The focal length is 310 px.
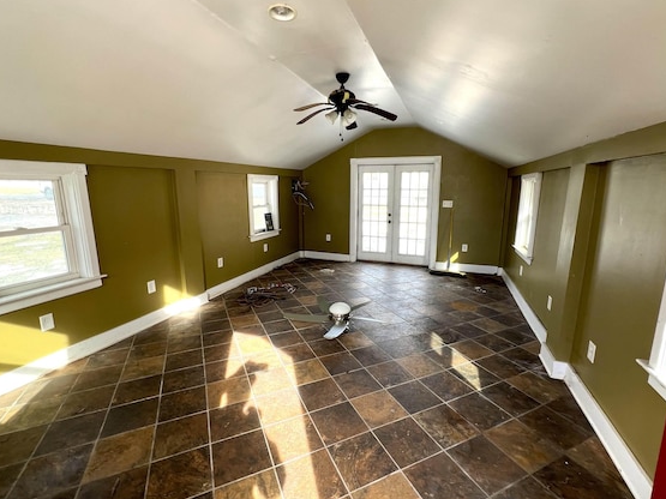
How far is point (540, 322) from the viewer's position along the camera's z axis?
3.20 meters

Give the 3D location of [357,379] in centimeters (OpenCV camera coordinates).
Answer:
(20, 106, 254)

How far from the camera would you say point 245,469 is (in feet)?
5.79

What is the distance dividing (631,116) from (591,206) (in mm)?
878

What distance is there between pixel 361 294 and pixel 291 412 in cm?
242

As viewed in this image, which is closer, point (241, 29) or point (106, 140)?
point (241, 29)

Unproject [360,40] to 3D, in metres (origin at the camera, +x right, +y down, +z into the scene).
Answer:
(0.20, -1.54, 2.20)

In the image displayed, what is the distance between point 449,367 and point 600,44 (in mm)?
2377

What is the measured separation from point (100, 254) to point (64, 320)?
0.64 meters

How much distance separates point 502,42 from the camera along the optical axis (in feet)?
4.76

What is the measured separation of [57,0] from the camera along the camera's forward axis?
1.51 meters

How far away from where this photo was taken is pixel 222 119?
3.21m

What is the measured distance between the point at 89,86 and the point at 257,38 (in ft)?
4.00

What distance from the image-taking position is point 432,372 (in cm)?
263

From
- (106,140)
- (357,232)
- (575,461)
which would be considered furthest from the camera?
(357,232)

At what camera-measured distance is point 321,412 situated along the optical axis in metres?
2.19

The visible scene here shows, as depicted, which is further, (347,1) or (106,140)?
(106,140)

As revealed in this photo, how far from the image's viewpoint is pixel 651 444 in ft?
5.09

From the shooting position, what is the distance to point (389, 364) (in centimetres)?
275

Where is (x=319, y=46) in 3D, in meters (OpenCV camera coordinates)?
(-0.10, -1.57, 2.32)

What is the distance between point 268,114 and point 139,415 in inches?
122

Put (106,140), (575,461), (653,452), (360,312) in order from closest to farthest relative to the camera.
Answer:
(653,452) < (575,461) < (106,140) < (360,312)

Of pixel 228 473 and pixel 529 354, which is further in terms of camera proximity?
pixel 529 354
